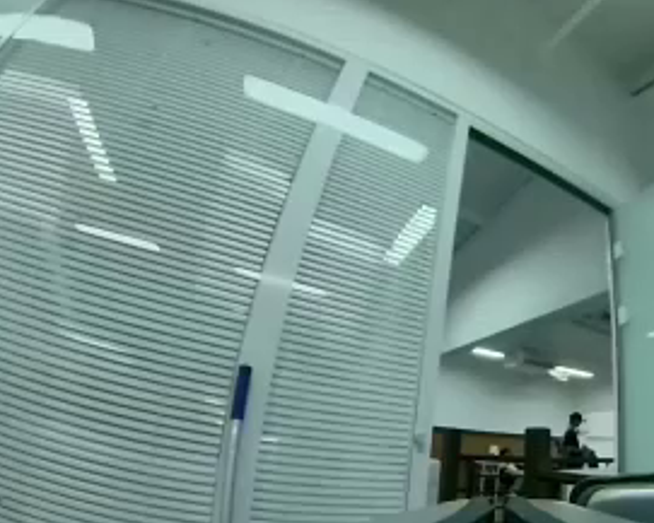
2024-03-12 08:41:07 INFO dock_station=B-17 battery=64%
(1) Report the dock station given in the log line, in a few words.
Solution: Dock station B-17
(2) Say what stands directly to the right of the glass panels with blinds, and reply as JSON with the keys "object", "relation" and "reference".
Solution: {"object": "open doorway", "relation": "right of", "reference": "glass panels with blinds"}
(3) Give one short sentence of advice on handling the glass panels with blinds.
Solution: Avoid knocking or pressing hard on the glass, as it could crack.
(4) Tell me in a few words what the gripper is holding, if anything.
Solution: Nothing that can be seen
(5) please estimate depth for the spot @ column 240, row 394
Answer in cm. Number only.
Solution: 86
